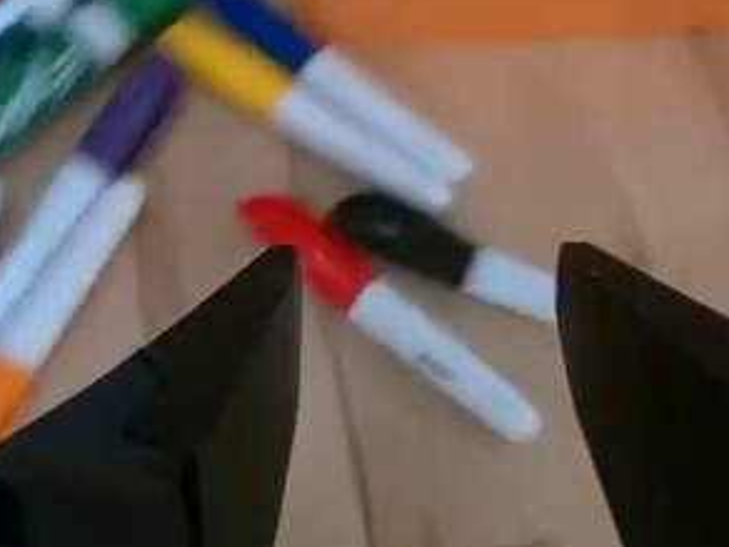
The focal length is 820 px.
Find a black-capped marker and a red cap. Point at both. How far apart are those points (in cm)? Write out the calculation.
Black-capped marker: at (375, 218), depth ≈ 20.5 cm
Red cap: at (340, 271), depth ≈ 20.0 cm
Gap across the image ≈ 1.5 cm
Depth gap = 20.5 - 20.0 = 0.5 cm
Total distance = sqrt(gap across the image^2 + depth gap^2) = sqrt(1.5^2 + 0.5^2) = 1.6 cm
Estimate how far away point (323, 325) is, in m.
0.202
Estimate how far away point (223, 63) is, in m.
0.218
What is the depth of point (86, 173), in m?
0.205
